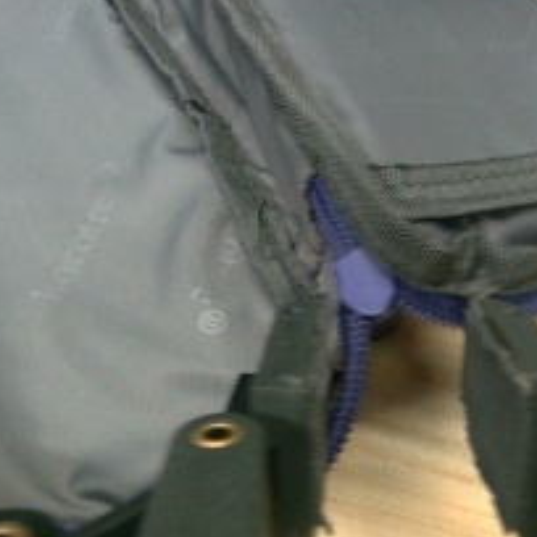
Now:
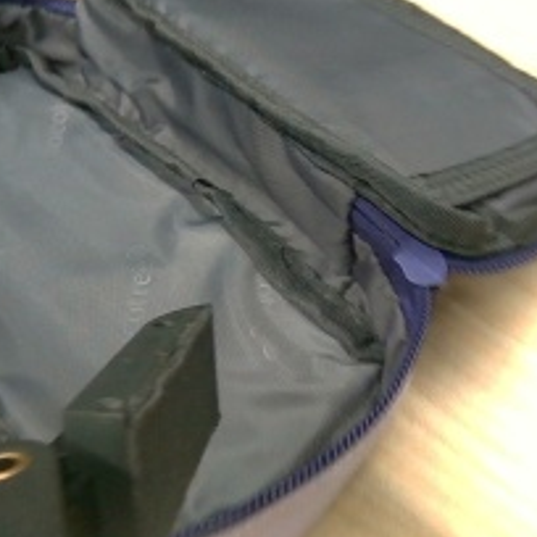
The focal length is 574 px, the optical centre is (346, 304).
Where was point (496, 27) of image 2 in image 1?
out of view
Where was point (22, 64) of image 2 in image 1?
out of view
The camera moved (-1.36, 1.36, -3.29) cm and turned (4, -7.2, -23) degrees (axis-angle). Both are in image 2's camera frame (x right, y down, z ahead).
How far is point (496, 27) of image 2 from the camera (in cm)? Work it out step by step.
Same point in image 1: out of view, so can't triangulate
Depth by eye ≈ 24.1 cm
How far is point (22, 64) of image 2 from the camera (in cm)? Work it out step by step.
Same point in image 1: out of view, so can't triangulate
Depth by eye ≈ 22.8 cm
